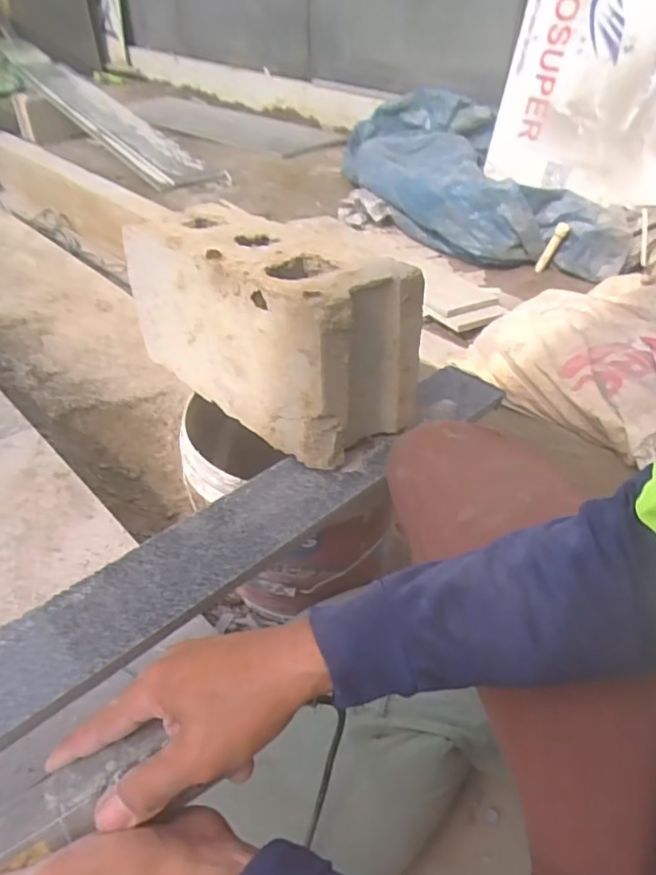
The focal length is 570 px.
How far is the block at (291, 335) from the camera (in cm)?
68.0
